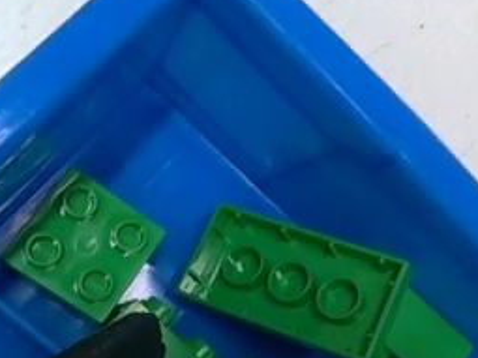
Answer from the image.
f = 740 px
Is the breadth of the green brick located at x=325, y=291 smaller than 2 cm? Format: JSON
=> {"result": false}
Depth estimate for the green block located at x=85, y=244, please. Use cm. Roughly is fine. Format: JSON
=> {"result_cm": 20}
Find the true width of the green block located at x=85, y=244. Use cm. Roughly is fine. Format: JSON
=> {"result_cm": 3}
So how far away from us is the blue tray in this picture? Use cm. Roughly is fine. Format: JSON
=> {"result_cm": 21}
